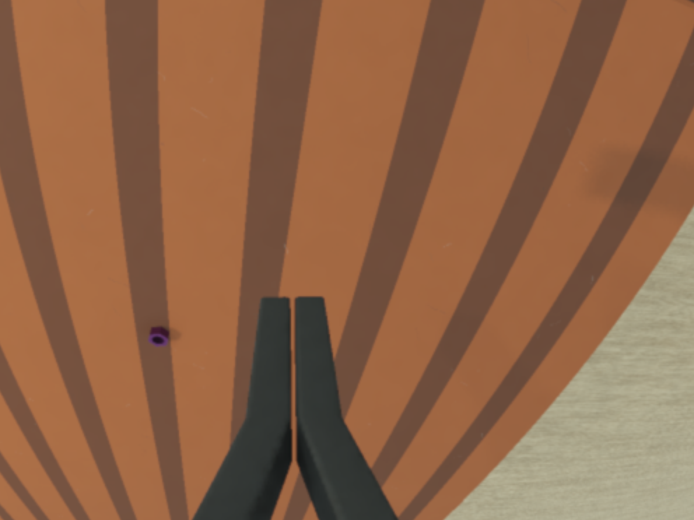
depth of the spot at pixel (x=60, y=313)
Tell me briefly.
Roughly 24.8 centimetres from the viewpoint.
Tell me how far into the scene the nut at (x=158, y=336) sits, measured from the camera. Tell me briefly.
Around 25.6 centimetres.
Which would the camera see as farther away: the spot at pixel (x=246, y=211) or the spot at pixel (x=609, y=20)? Tell me briefly.
The spot at pixel (x=246, y=211) is the farther one.
What's the distance between the nut at (x=158, y=336) and the spot at pixel (x=323, y=172)? Tell me briefly.
Roughly 12.1 centimetres in a straight line.
Is the spot at pixel (x=104, y=501) out past 67 centimetres from the camera?
No.
How far is the spot at pixel (x=109, y=106) from me, looking through this camera? Tell me briefly.
The spot at pixel (x=109, y=106) sits about 17.6 centimetres away.
Give an estimate of the distance between the spot at pixel (x=60, y=313) and the spot at pixel (x=651, y=146). Tell me briefly.
approx 28.7 centimetres
